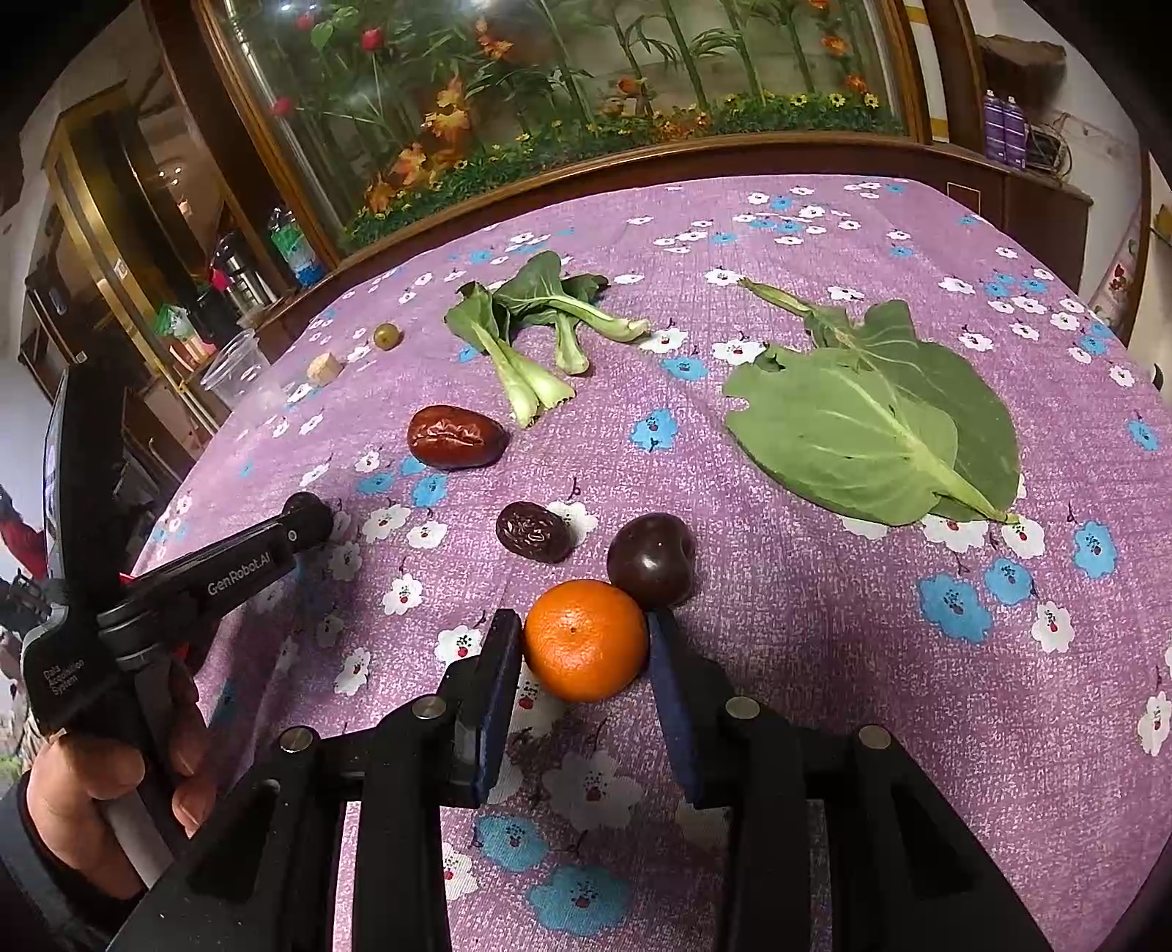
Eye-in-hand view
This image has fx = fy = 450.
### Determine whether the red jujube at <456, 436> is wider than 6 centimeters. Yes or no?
no

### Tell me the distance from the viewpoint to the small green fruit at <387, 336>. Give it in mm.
~343 millimeters

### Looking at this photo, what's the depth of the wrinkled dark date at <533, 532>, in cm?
~14.7 centimeters

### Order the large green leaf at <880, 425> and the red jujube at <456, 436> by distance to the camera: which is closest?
the large green leaf

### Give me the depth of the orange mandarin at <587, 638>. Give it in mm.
~108 millimeters

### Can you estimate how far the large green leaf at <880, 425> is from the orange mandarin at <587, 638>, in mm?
~121 millimeters

